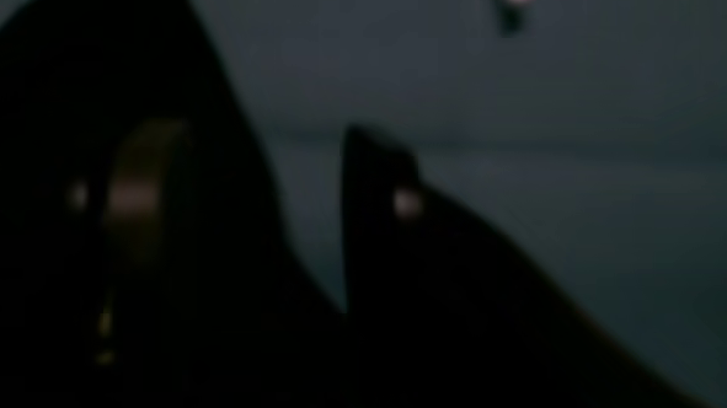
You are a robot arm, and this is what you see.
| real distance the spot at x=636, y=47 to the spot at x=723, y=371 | 9 cm |
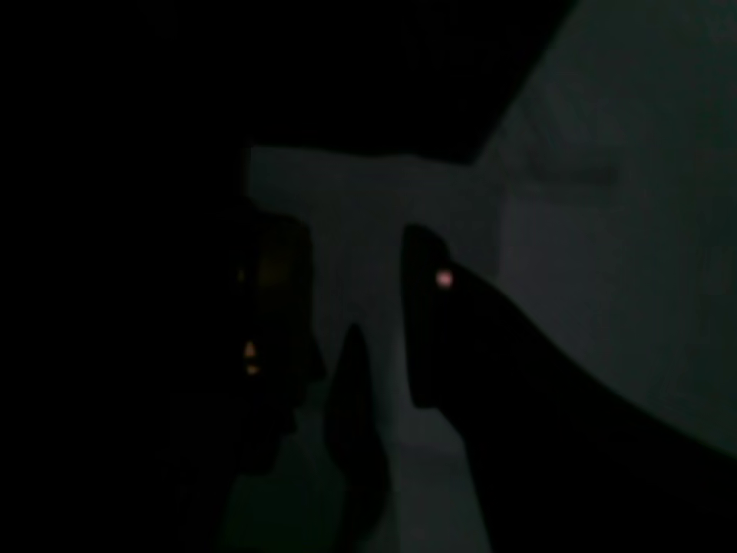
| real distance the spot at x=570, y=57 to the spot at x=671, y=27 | 4 cm |
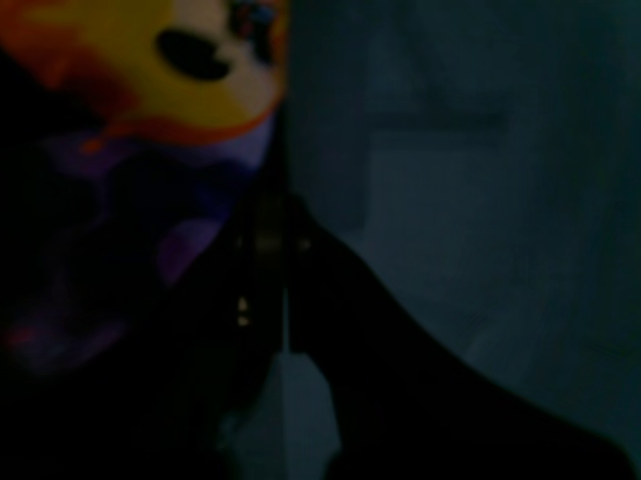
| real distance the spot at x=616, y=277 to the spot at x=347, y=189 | 11 cm |
